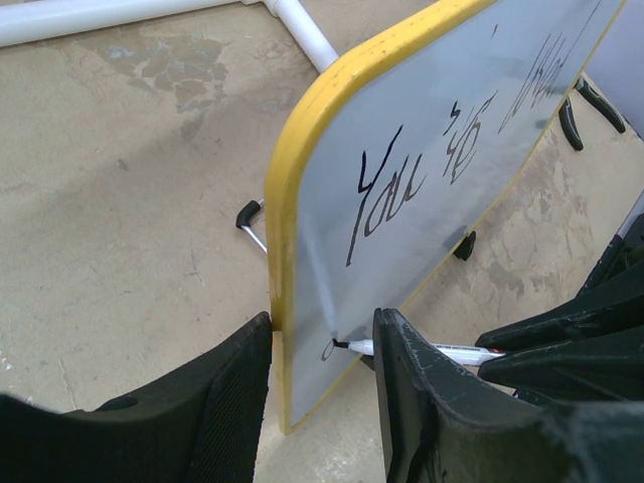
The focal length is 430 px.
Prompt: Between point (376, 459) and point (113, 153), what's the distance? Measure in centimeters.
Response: 31.5 cm

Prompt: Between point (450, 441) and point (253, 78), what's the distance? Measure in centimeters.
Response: 40.9 cm

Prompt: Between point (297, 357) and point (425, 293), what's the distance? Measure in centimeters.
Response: 24.3 cm

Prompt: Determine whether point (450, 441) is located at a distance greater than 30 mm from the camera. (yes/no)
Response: yes

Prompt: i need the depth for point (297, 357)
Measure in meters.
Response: 0.178 m

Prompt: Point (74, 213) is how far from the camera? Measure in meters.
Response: 0.324 m

